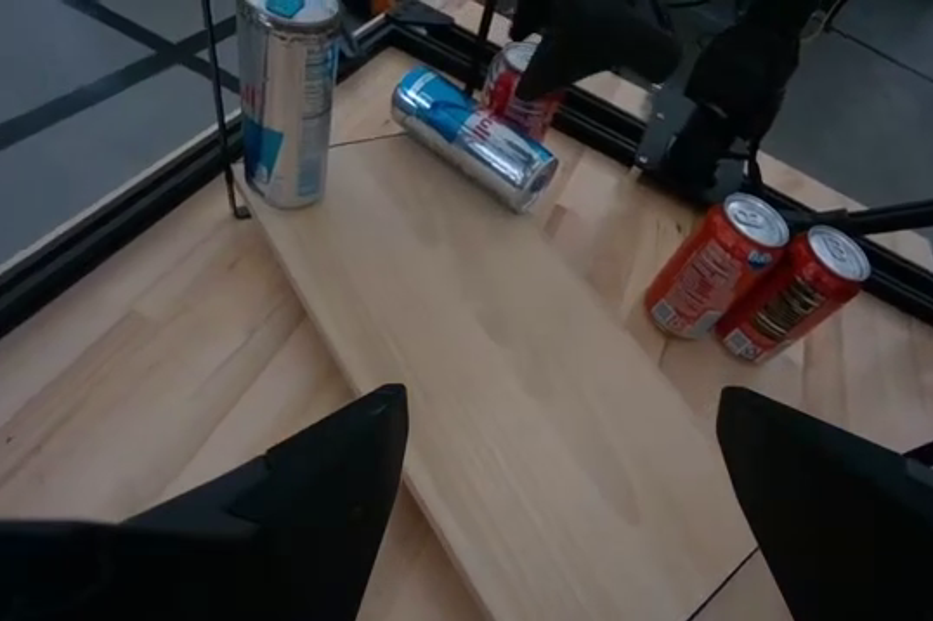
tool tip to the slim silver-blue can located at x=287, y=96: 30 centimetres
